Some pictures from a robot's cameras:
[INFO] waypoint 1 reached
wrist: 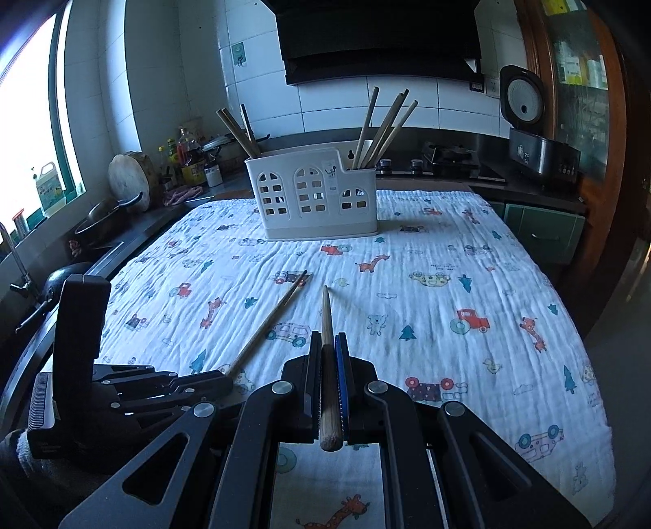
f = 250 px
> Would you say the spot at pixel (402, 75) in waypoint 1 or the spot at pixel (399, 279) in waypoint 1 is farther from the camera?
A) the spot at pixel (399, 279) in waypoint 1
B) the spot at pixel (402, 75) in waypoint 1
B
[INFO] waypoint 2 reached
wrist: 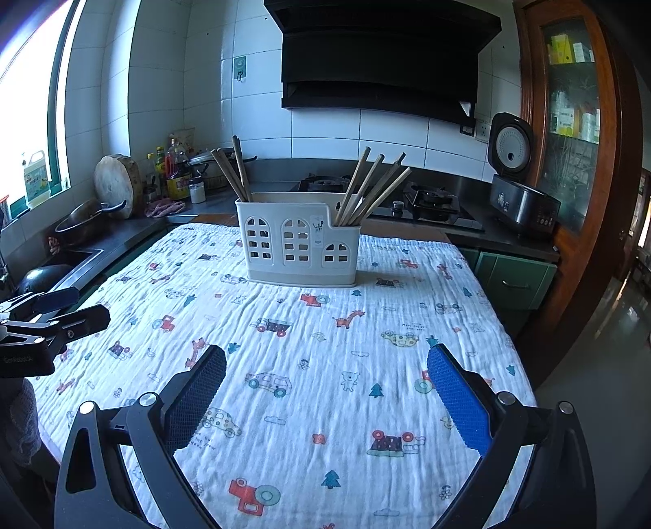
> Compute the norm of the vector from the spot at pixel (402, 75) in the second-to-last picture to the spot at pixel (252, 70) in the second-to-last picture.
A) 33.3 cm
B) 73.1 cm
B
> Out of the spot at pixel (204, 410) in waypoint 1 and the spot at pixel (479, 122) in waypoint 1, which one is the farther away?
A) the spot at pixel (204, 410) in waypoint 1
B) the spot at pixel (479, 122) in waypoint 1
B
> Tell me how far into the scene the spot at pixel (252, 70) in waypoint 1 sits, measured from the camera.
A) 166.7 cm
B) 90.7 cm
B
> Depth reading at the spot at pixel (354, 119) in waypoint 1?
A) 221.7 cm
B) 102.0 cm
B
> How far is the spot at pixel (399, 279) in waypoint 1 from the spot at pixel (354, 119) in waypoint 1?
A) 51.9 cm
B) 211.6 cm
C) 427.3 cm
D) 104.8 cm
D
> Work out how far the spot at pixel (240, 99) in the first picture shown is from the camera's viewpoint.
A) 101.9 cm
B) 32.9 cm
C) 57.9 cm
A
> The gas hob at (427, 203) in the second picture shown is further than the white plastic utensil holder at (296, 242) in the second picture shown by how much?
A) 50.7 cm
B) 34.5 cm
A
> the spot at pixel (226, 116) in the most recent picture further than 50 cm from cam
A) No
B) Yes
B
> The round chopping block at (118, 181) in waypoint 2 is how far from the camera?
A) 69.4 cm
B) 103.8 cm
A
